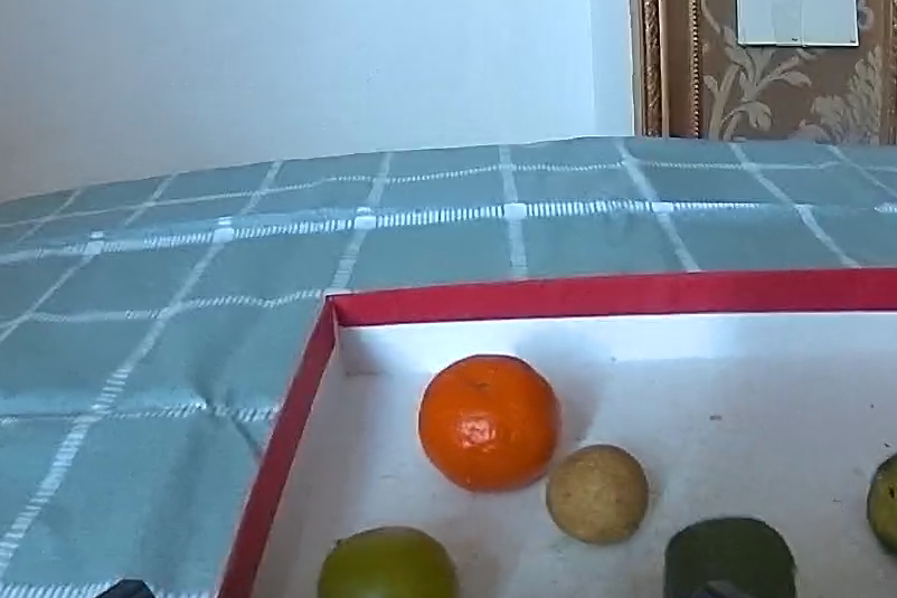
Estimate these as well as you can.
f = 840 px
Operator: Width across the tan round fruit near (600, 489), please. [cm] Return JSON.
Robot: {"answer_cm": 2.9}
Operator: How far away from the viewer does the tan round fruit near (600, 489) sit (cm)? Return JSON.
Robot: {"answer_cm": 22.2}
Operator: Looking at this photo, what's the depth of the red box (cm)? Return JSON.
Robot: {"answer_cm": 31.4}
